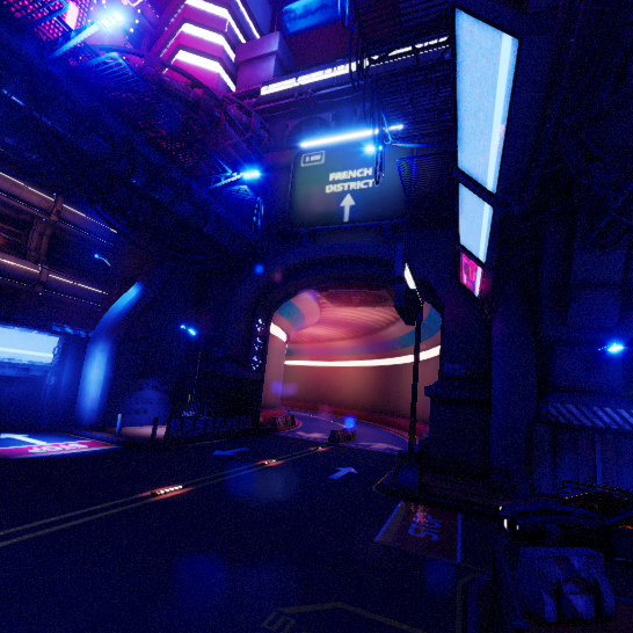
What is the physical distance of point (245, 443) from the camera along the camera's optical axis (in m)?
20.3

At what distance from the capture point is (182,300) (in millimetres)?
24257

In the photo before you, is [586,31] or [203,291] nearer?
[586,31]

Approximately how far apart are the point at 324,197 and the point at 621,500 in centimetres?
1948

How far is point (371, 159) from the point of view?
22.4 metres

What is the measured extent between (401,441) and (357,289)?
44.4 ft

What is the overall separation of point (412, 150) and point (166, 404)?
21.1 m

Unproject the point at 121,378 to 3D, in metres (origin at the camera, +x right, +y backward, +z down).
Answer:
(-10.79, -19.73, 3.45)

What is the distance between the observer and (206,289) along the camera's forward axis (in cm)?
2550

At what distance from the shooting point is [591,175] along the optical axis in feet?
48.0

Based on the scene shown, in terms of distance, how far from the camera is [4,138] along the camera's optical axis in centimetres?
1231

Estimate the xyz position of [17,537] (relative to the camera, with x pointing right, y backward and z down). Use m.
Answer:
(-5.58, -6.43, 4.13)

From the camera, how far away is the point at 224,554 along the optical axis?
6.80 m

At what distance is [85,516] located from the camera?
25.4 feet

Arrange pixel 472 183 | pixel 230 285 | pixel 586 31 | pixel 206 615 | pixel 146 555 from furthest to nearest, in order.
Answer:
pixel 230 285, pixel 472 183, pixel 146 555, pixel 206 615, pixel 586 31

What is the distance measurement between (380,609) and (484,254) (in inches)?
460

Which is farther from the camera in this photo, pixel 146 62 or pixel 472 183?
pixel 146 62

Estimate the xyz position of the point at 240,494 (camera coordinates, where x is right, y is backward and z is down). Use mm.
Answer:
(-2296, -10743, 5355)

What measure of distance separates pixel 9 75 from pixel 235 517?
14.8 meters

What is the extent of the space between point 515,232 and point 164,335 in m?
19.3

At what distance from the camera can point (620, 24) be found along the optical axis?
5.22m

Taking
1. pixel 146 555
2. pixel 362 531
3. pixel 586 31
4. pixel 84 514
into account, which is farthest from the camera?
pixel 362 531

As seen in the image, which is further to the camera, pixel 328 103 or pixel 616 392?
pixel 328 103
